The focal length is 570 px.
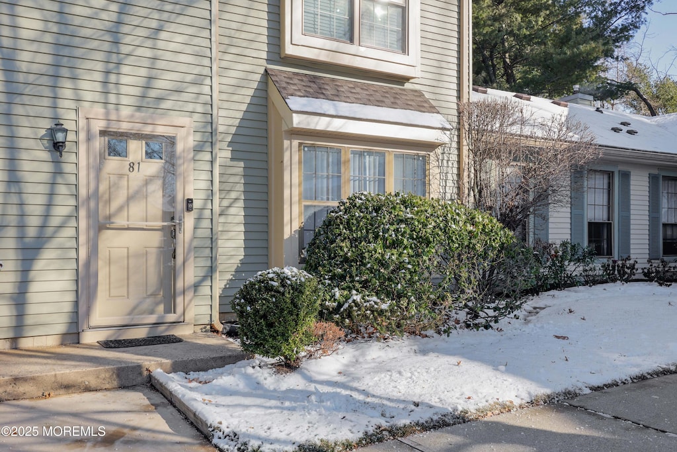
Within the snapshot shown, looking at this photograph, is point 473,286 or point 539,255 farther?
point 539,255

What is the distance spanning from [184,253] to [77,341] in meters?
1.39

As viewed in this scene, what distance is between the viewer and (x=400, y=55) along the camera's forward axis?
310 inches

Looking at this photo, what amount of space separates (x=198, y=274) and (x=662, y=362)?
475 cm

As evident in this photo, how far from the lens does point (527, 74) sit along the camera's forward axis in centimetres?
2041

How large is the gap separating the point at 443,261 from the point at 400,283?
2.17 feet

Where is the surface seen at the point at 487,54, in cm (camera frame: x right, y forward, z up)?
(528, 2006, 606)

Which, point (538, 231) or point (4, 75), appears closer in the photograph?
point (4, 75)

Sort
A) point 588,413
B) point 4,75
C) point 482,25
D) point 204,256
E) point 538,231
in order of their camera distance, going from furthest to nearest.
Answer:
point 482,25 > point 538,231 > point 204,256 > point 4,75 > point 588,413

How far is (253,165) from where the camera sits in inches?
272

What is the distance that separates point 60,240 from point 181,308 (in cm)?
143

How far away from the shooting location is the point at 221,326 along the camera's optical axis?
6.42 meters

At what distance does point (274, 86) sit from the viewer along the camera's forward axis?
679 centimetres

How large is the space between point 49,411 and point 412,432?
2.60m

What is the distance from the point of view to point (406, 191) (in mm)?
7859

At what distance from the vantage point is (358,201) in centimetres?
600

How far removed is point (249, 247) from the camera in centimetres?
687

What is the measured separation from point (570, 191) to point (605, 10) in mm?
11555

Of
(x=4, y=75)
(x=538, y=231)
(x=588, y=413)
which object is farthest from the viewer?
(x=538, y=231)

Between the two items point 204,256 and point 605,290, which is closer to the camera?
point 204,256

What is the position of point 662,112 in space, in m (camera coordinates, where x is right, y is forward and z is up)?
(14.79, 25.91, 5.17)

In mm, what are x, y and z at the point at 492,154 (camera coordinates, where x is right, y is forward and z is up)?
(2260, 8297, 1045)

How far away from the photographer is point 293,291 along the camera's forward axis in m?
4.62
